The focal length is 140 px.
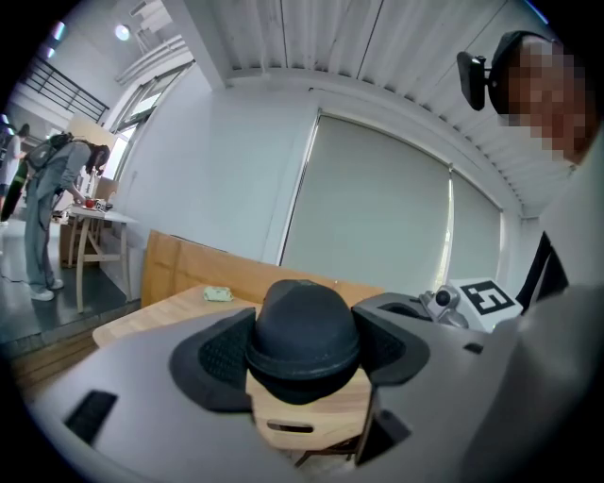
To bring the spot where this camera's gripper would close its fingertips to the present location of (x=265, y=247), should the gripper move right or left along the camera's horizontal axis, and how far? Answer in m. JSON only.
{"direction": "left", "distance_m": 0.262}

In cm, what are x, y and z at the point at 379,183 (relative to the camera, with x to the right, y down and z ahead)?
(70.3, -50.7, 115.1)

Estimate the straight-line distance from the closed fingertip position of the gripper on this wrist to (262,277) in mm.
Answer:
879

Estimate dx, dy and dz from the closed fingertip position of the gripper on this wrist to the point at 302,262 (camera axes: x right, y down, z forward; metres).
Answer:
(-0.007, 0.134, 1.013)

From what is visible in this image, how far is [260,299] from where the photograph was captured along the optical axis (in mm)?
899

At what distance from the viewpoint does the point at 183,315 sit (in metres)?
0.498

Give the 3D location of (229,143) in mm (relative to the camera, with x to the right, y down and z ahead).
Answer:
(-617, -814, 1004)

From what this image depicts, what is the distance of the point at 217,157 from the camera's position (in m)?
0.998

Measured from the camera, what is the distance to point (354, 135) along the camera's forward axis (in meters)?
1.172

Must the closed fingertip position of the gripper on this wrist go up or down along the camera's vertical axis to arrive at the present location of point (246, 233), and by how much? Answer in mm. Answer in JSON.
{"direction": "up", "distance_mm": 94}

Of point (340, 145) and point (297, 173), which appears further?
point (340, 145)

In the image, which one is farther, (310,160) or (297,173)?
(310,160)

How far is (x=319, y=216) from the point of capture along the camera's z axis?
1.143m

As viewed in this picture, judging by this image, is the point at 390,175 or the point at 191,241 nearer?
the point at 191,241

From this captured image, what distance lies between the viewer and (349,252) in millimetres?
1126

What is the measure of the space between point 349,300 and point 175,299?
3.552 ft

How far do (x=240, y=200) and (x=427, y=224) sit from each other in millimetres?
1718

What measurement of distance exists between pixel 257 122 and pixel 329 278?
4.700 ft

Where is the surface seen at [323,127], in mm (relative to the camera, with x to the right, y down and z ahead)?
(205, -1094, 1180)

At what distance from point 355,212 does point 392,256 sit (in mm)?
508

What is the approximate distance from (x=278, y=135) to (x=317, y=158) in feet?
1.263

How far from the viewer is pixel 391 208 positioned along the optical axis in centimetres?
114.3

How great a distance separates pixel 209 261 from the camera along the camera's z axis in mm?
912

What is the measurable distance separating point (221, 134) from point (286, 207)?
948 millimetres

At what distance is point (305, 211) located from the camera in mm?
1147
